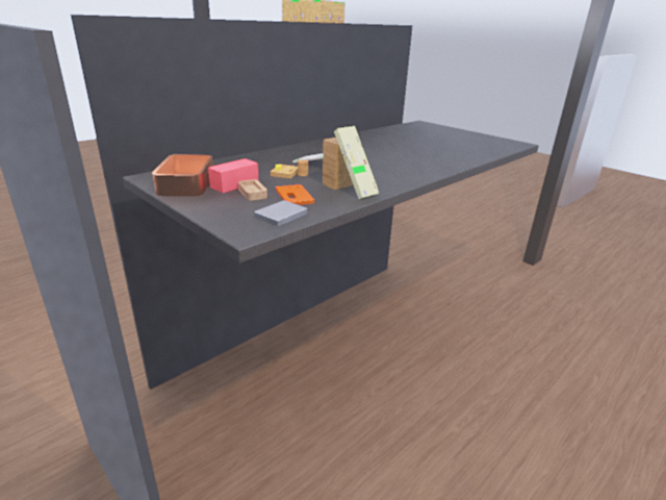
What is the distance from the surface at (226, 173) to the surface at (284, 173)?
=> 18.8 centimeters
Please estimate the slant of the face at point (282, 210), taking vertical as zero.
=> 90°
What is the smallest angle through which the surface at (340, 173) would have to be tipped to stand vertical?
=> 0°
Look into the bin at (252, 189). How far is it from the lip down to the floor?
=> 1.2 centimeters
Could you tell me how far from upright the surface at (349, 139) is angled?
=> 36°
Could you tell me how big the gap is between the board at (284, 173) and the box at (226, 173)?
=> 6.3 centimeters
